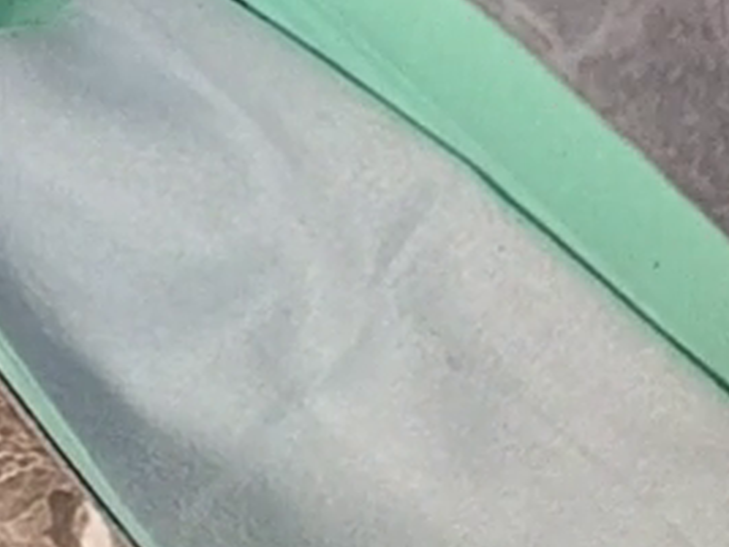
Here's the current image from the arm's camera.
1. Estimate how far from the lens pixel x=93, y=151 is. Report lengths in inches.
5in
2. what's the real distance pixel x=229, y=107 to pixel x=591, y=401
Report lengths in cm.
6cm
